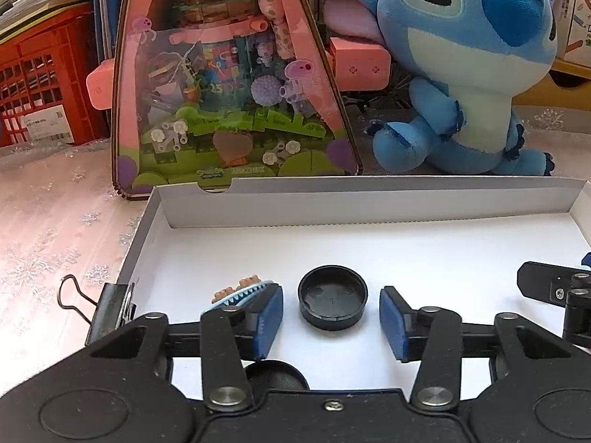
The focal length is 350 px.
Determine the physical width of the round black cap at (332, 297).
approximately 1.3 inches
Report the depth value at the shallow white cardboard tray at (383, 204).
approximately 8.4 inches
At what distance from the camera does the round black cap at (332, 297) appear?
approximately 6.9 inches
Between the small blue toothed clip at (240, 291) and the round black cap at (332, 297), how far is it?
approximately 1.8 inches
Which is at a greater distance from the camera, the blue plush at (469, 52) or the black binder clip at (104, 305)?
the blue plush
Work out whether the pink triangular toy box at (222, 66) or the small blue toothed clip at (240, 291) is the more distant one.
the pink triangular toy box
